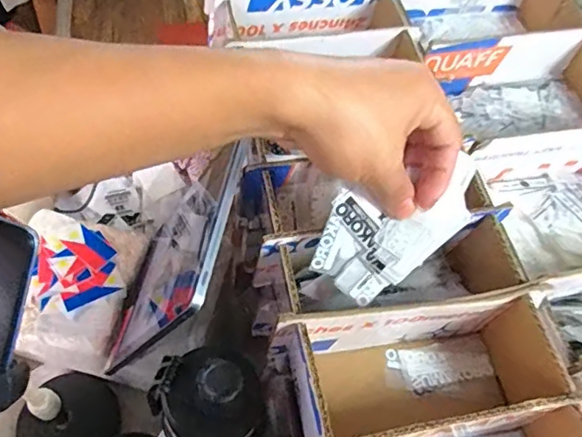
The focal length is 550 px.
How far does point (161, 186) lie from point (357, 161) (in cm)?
49.9

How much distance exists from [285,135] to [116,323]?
33.6 centimetres

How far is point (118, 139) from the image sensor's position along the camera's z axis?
253mm

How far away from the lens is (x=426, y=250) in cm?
36.0

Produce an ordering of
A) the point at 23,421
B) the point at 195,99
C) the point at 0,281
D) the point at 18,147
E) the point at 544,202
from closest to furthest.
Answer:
the point at 18,147, the point at 195,99, the point at 0,281, the point at 544,202, the point at 23,421

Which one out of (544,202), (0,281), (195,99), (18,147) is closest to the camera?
(18,147)

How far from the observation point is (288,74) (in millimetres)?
268

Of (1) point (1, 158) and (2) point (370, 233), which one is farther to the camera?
(2) point (370, 233)

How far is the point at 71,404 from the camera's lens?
585 mm

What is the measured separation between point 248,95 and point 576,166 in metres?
0.368

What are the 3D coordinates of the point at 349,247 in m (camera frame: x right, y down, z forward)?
(0.037, 0.019, 0.359)

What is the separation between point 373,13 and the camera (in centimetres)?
56.4

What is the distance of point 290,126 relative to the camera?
284mm

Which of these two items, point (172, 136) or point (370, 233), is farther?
point (370, 233)

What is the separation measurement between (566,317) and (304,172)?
0.222 meters

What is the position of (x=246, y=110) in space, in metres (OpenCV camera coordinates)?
(-0.023, -0.053, 0.270)

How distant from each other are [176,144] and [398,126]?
0.119 m

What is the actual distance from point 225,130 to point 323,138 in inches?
1.97

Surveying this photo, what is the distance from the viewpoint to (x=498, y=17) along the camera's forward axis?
2.071 ft

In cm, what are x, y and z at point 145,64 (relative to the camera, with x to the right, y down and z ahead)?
(-6.8, -7.2, 25.2)

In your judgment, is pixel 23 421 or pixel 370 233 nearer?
pixel 370 233

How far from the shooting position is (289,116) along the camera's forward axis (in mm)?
277

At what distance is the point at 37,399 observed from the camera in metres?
0.467
